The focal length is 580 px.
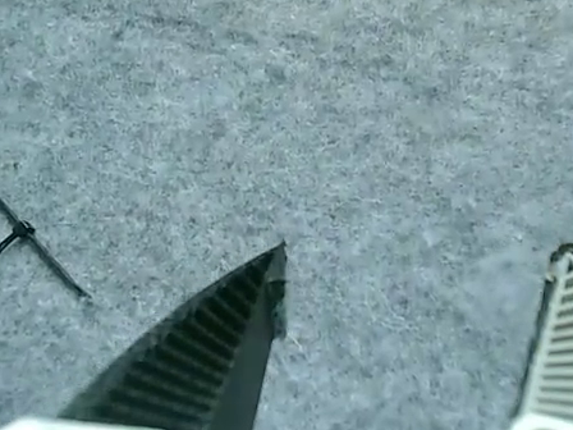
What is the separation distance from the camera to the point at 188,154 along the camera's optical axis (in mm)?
196

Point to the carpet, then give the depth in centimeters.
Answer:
(278, 39), 20.0 centimeters

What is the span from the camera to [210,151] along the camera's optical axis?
7.66 inches

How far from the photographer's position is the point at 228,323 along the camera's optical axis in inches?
4.39

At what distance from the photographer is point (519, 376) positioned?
0.540ft

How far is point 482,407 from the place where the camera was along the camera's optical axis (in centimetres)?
16.5

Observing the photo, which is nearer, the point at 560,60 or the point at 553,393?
the point at 553,393

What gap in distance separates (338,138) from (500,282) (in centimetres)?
6.7

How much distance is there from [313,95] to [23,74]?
108mm

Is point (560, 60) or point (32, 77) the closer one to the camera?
point (560, 60)

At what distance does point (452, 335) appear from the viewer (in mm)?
170

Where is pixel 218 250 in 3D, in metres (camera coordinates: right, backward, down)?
(-0.022, -0.187, 0.011)

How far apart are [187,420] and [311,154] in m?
0.115

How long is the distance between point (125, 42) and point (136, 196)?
0.191ft

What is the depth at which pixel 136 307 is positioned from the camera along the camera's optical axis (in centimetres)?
18.7

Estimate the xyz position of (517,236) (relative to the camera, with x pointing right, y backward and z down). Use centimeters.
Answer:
(6.9, -17.3, 0.6)

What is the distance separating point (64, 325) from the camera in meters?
0.189
